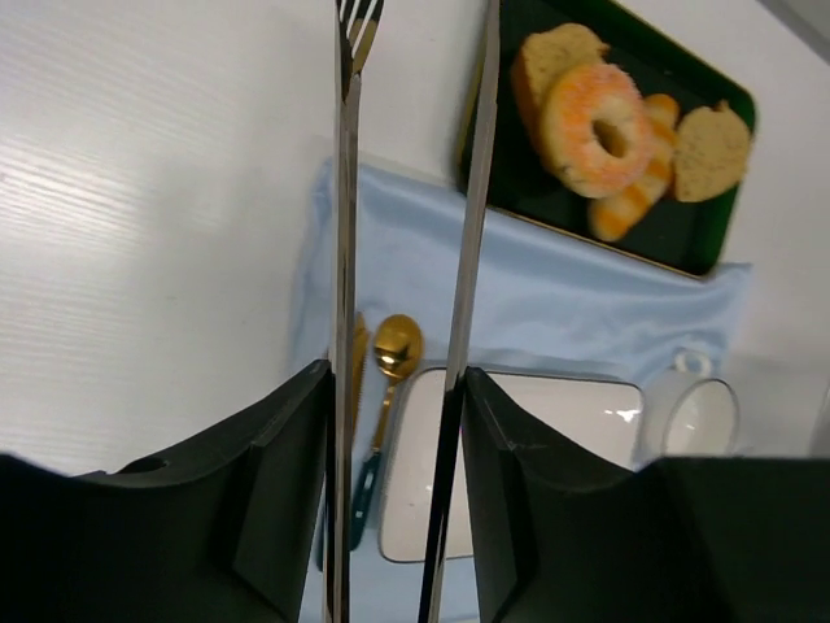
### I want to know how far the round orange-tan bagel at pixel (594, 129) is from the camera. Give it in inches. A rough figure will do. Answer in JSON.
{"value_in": 15}

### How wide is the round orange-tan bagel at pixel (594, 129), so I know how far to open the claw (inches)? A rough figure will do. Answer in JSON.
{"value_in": 3}

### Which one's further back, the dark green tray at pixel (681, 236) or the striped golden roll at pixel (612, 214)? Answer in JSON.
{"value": "dark green tray"}

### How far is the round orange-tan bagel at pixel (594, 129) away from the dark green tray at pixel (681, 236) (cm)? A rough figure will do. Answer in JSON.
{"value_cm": 19}

